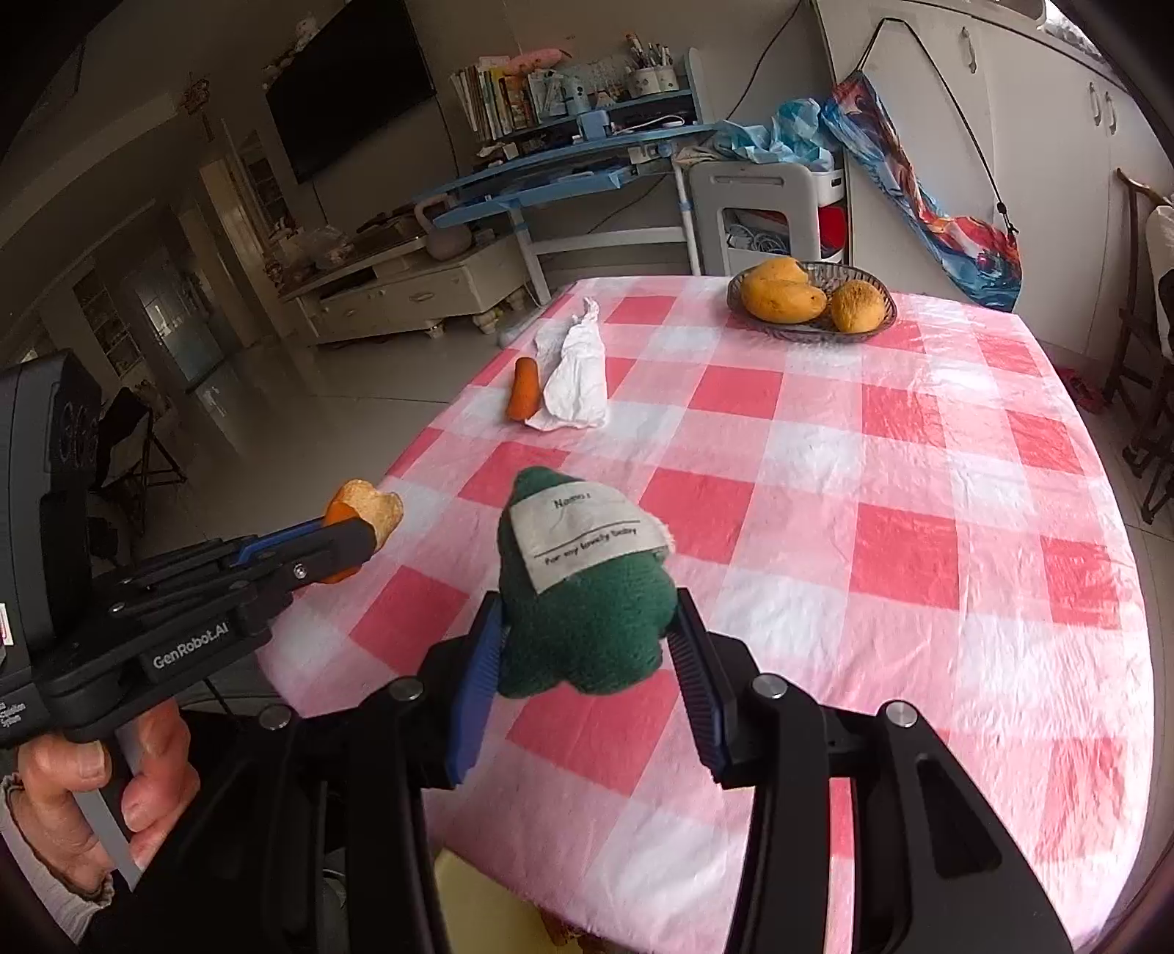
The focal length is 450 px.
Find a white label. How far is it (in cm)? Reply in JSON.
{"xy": [581, 533], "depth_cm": 10.9}
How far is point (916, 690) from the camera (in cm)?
12.6
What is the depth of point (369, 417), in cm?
137.5
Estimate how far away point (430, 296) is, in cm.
149.5
